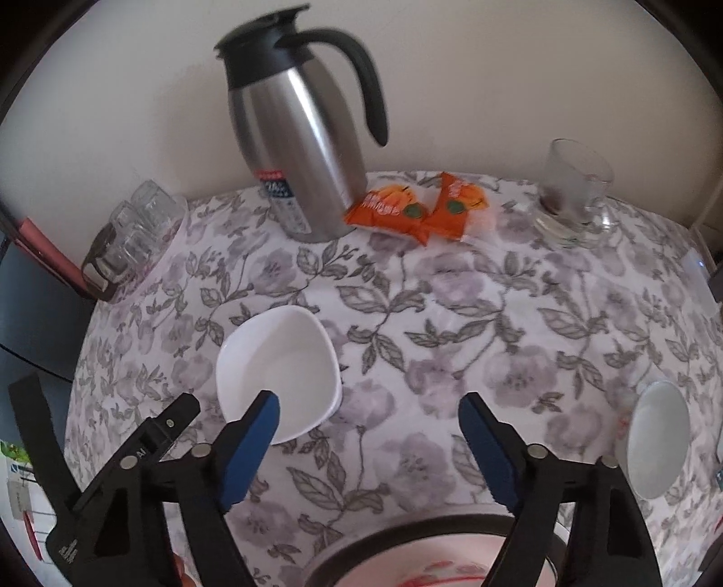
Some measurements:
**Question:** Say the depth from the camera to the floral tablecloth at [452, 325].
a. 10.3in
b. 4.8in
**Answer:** a

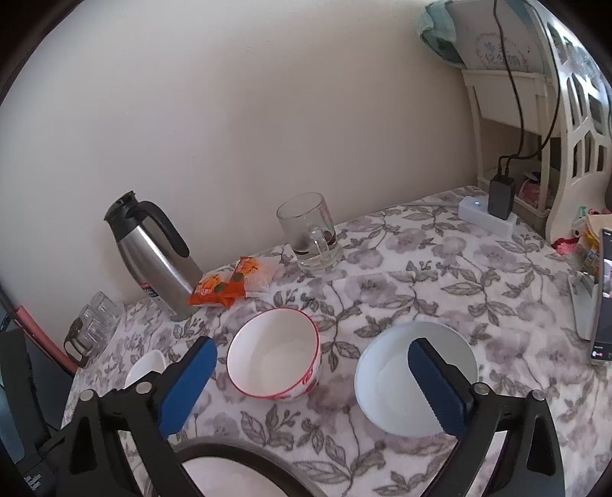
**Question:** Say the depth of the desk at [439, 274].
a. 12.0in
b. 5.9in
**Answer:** a

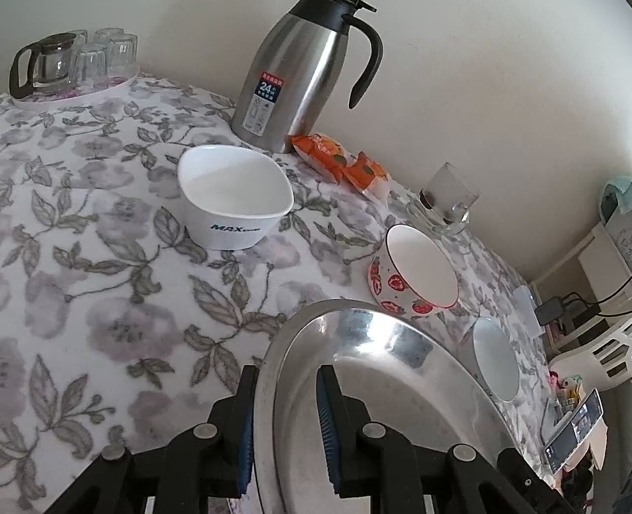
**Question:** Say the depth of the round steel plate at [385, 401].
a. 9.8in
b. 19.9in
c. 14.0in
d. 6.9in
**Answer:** d

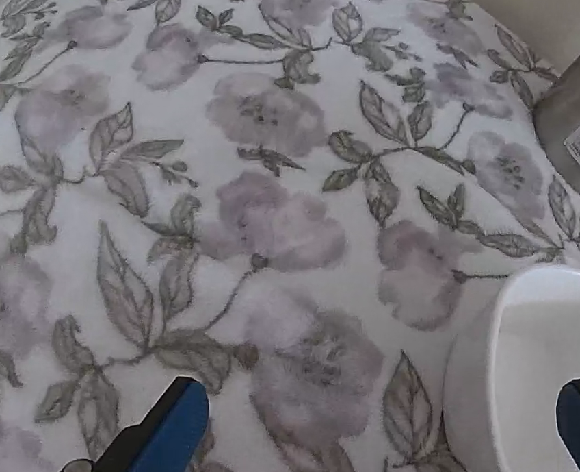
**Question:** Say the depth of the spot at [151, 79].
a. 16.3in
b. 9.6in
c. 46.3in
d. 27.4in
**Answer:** b

